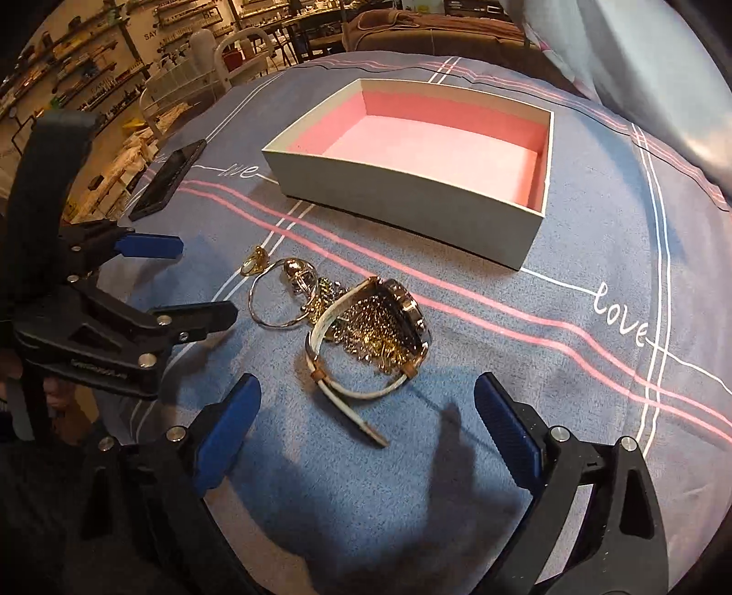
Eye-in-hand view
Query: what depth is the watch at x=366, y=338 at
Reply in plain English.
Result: The watch at x=366, y=338 appears at a camera distance of 15.0 cm.
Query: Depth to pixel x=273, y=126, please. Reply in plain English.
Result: From where the picture was taken, pixel x=273, y=126 is about 30.6 cm away.
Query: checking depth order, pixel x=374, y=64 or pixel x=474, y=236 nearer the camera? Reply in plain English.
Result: Of pixel x=374, y=64 and pixel x=474, y=236, the one in front from the camera's view is pixel x=474, y=236.
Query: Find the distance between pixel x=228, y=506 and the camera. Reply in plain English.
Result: From where the picture was taken, pixel x=228, y=506 is about 11.2 cm away.
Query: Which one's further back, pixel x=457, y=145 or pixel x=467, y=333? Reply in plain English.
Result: Of pixel x=457, y=145 and pixel x=467, y=333, the one sitting further away is pixel x=457, y=145.
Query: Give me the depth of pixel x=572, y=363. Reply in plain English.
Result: The camera depth at pixel x=572, y=363 is 12.4 cm.
